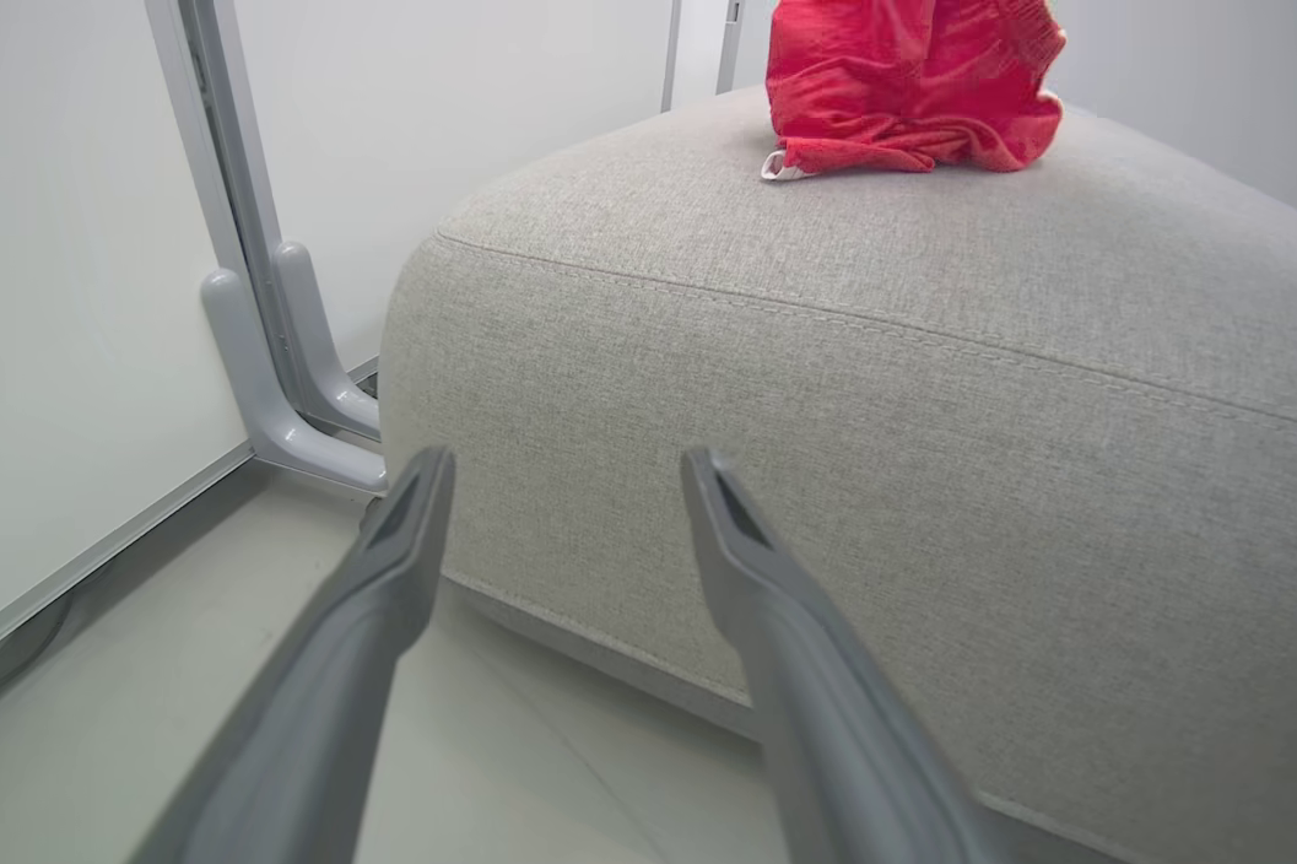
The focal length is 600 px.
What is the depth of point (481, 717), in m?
0.45
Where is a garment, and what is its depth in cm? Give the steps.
Pixel: (906, 77)
Edges: (767, 90), (1042, 90)
Apparent size = 1042 - 767 = 275 px
Actual size ~ 13.6 cm
Depth = focal length * actual size / apparent size = 600 * 13.6 / 275 = 29.7 cm
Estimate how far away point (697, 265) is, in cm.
26.6
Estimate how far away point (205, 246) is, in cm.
48.6
